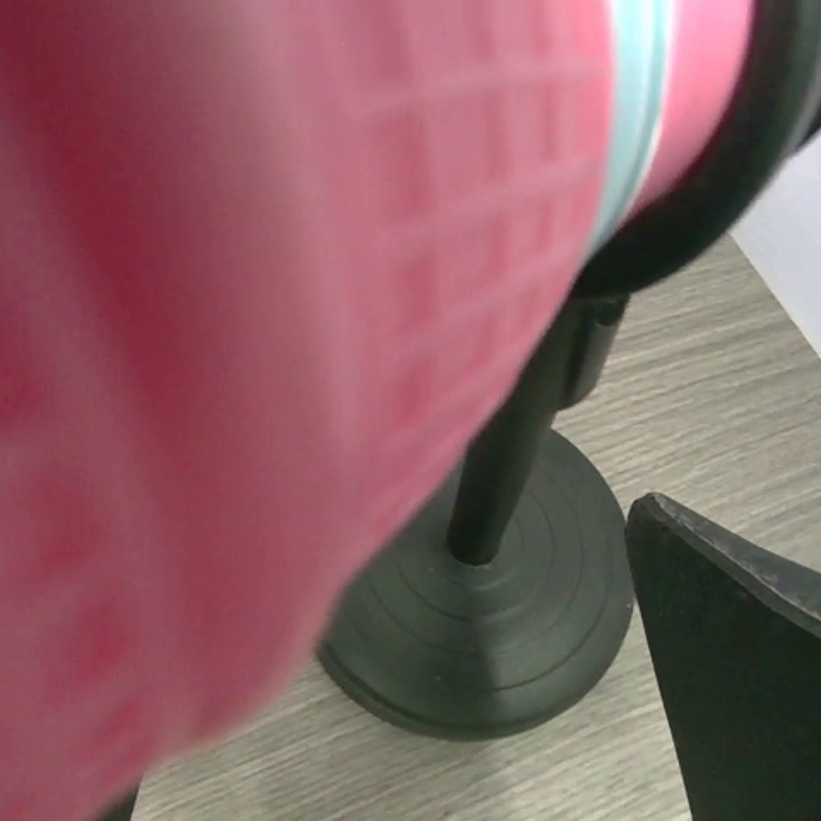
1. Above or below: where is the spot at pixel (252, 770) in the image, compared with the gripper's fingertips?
In the image, the spot at pixel (252, 770) is below the gripper's fingertips.
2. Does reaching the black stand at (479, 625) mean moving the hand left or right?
Right, judging by the image.
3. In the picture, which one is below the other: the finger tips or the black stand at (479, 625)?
The black stand at (479, 625) appears below the finger tips in the picture.
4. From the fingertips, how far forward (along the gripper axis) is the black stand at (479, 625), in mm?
Roughly 14 mm.
